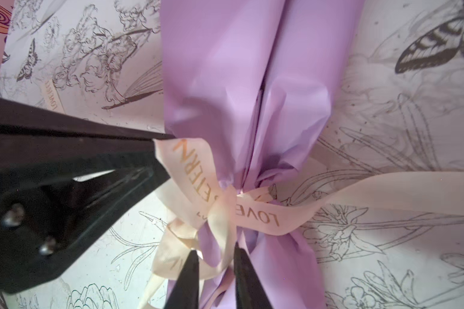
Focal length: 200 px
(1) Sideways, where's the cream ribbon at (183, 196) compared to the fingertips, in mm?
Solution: 14 mm left
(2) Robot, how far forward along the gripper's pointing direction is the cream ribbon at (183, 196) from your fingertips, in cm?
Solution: 1.8 cm
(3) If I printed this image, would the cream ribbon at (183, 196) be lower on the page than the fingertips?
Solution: no
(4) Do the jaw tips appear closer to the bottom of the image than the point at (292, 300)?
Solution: no
